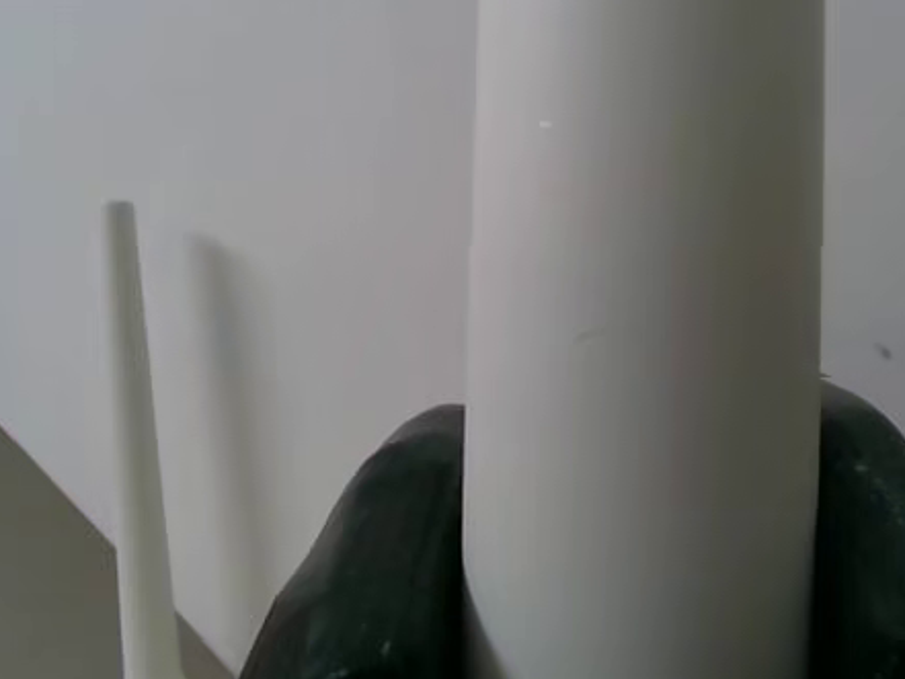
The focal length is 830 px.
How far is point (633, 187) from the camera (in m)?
0.060
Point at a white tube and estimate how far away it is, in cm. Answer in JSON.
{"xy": [643, 339], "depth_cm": 6.0}
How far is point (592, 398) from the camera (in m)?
0.061
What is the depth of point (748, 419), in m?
0.062
